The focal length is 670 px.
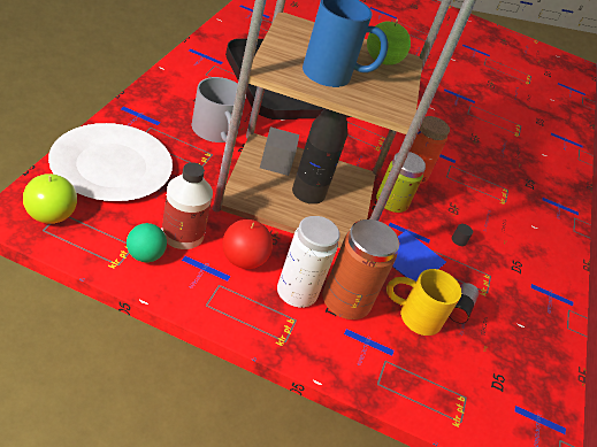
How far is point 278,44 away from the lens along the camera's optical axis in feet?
3.283

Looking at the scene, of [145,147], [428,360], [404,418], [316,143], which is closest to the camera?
[404,418]

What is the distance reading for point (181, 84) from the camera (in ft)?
4.336

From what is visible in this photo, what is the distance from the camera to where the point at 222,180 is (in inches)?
41.21

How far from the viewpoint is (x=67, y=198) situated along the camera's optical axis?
96.4 cm

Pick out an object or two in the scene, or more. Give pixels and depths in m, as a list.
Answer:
- cap [461,234]: 1.158 m
- jar [308,261]: 0.917 m
- bottle [320,156]: 1.071 m

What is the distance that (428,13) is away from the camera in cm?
183.8

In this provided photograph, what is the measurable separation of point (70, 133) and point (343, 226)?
1.574ft

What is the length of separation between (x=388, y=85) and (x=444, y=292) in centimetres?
32.4

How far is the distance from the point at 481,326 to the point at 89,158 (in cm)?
68.8

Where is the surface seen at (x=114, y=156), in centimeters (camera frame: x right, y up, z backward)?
(-30.6, 11.1, -112.3)

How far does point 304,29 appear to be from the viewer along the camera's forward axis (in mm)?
1052

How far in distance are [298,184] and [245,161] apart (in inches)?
4.53

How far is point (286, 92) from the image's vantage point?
92.7cm

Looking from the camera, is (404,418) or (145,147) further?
(145,147)

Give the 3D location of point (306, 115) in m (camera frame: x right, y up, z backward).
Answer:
(0.016, 0.215, -1.333)

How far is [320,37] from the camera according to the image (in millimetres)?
909
